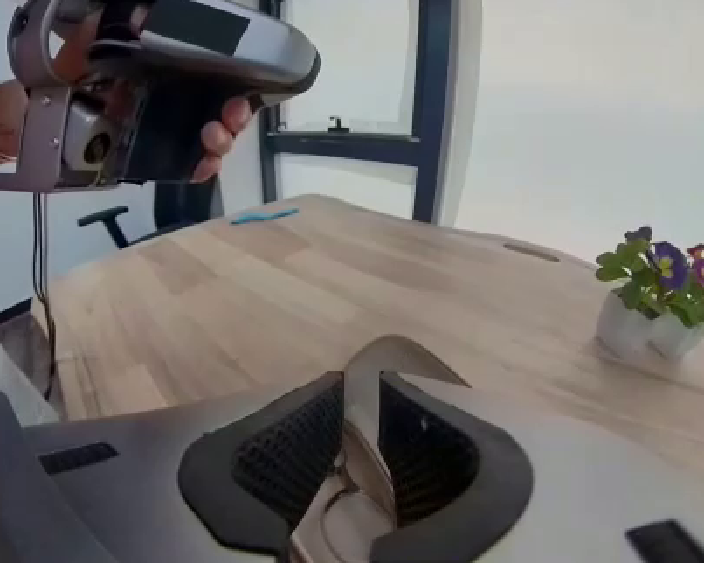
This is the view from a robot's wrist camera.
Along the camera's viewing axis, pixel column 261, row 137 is 121.3 cm out.
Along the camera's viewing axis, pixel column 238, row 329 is 30.1 cm out.
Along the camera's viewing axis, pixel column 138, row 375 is 22.9 cm out.
